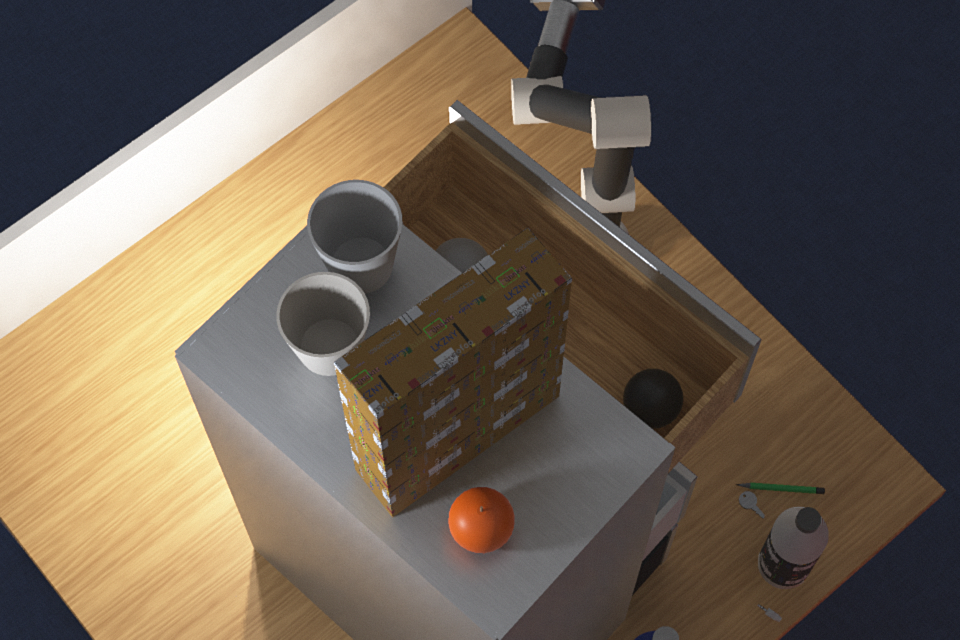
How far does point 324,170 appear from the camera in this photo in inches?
103.49

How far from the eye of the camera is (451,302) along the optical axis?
4.929 feet

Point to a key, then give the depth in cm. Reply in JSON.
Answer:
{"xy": [750, 502], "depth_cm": 242.2}

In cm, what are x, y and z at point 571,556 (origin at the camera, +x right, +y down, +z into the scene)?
(8.6, 22.3, 170.1)

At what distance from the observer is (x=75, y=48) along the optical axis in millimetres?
3544

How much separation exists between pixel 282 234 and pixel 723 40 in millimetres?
1300

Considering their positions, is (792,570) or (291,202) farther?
(291,202)

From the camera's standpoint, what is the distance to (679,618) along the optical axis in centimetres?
236.3

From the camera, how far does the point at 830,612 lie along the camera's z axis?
3.092 m

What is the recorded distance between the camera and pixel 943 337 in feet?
10.812

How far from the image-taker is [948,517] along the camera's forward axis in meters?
3.159

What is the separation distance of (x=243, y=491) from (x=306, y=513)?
222mm

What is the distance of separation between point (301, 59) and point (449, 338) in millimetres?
1118

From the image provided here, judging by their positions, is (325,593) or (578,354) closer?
(578,354)

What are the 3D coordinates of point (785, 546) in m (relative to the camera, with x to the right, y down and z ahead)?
(0.381, 0.282, 2.248)

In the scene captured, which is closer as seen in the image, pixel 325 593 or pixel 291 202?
pixel 325 593

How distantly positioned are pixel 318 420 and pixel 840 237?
1.840 metres

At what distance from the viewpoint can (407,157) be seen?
8.652 feet
